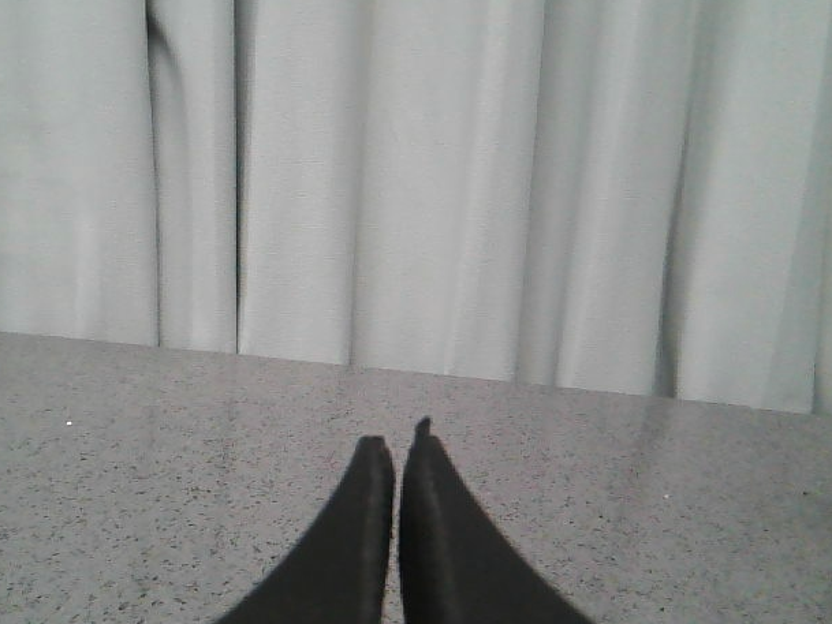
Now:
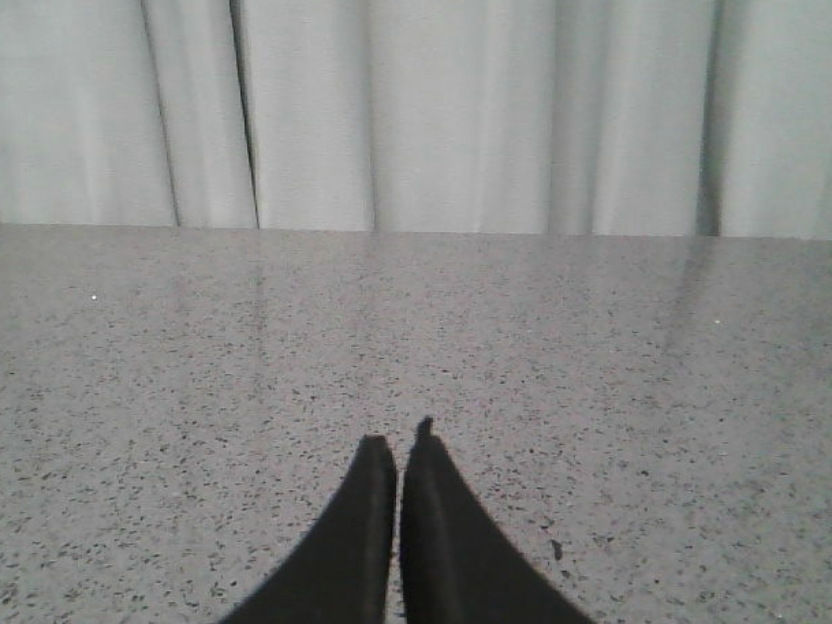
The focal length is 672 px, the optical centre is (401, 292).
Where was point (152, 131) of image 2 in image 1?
[146, 257]
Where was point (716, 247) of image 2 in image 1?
[671, 410]
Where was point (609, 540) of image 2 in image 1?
out of view
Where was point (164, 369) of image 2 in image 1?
[130, 510]
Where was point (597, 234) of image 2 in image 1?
[561, 386]
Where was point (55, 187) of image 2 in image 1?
[43, 300]
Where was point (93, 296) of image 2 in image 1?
[67, 421]
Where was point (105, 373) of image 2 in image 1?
[71, 511]
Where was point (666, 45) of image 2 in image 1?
[628, 223]
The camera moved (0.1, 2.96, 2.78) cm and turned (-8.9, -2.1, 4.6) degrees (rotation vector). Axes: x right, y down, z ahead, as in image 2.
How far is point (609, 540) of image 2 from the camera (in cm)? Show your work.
Match in image 1: out of view, so can't triangulate
Depth ≈ 24.3 cm
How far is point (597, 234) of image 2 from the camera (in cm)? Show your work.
Match in image 1: (561, 386)
Lens distortion: small
Corrected for the turn = (561, 386) rotated by (8.9, 2.1, -4.6) degrees = (589, 267)
Disparity in y = 267 − 234 = 33 px
Pixels from centre = 267 − 292 = -25 px
Depth = (focal length × move down − pixels from centre × move ahead) / disparity = (672 × 2.96 − (-25) × 2.78) / 33 = (1989.12 − (-69.5)) / 33 = 2058.62 / 33 = 62.4 cm
